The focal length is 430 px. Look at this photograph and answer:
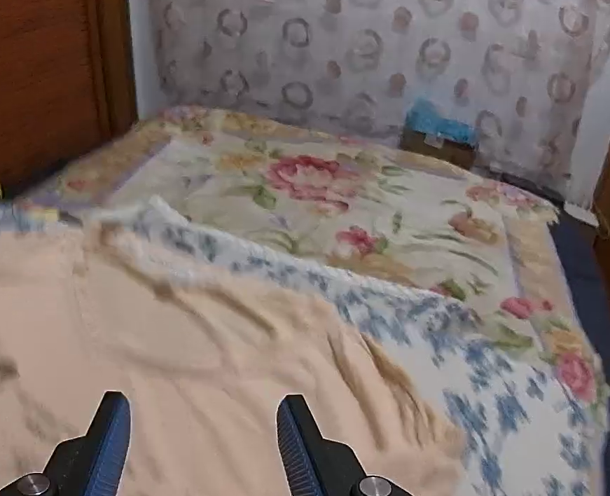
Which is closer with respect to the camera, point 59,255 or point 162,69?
point 59,255

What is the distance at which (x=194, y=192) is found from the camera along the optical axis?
1.03m

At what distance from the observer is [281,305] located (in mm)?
331

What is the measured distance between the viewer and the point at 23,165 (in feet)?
3.15

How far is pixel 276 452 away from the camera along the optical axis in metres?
0.23

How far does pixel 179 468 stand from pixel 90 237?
250 mm

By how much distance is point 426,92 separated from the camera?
1865 mm

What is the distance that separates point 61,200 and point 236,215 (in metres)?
0.39

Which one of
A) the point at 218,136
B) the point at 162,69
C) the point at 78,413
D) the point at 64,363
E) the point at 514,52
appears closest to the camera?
the point at 78,413

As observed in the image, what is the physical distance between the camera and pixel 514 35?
1599mm

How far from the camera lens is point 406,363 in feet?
1.01

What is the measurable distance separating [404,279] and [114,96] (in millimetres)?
1078

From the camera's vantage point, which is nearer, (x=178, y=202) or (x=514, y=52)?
(x=178, y=202)

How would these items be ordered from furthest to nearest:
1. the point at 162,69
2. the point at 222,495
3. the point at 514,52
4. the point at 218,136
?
the point at 162,69 → the point at 514,52 → the point at 218,136 → the point at 222,495

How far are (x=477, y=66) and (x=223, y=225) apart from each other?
149.8 centimetres

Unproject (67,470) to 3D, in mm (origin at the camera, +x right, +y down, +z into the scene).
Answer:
(-46, 44, 68)

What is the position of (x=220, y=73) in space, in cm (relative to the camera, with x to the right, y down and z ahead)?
(-38.7, -89.4, 205.4)

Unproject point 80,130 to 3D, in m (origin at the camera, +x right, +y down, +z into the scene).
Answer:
(-0.661, -0.377, 1.159)

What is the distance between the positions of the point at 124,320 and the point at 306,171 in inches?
37.47

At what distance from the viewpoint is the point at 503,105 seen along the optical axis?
176.5 cm

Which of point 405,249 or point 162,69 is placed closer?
point 405,249

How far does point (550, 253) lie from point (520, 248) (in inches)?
4.01

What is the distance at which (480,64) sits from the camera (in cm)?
172.3
